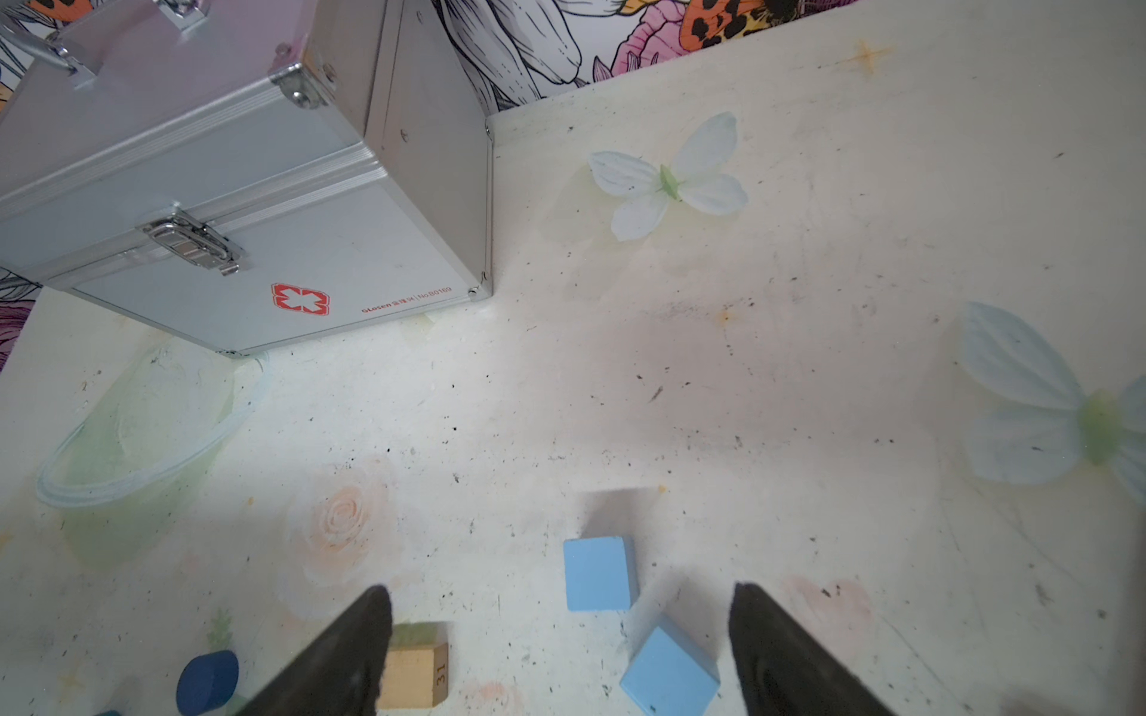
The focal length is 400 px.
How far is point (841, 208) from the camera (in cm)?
23.9
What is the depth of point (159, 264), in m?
0.238
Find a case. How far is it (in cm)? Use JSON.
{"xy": [245, 187], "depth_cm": 19.3}
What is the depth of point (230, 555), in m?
0.289
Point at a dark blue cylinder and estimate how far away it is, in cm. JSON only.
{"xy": [209, 679], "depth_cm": 24.4}
